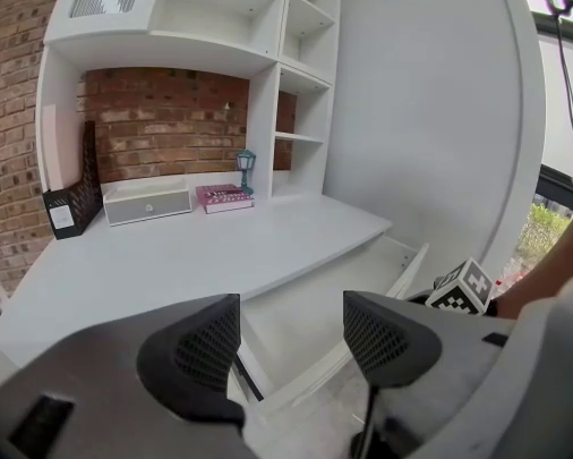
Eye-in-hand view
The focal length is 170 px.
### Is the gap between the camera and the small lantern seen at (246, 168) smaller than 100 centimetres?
Yes.

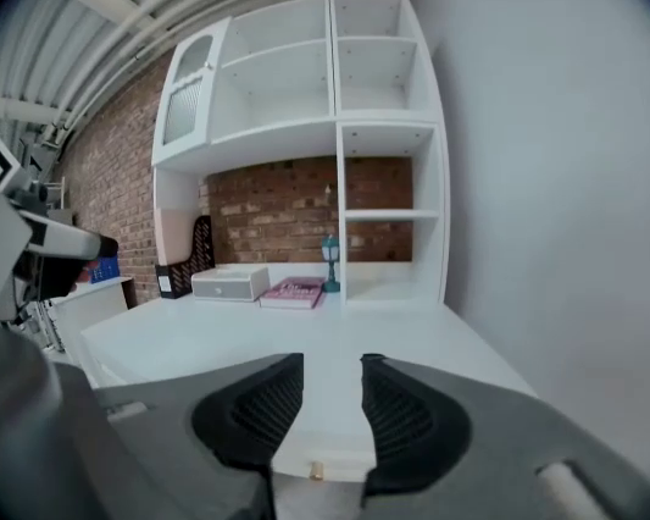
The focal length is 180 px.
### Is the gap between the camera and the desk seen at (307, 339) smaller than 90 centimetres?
Yes.

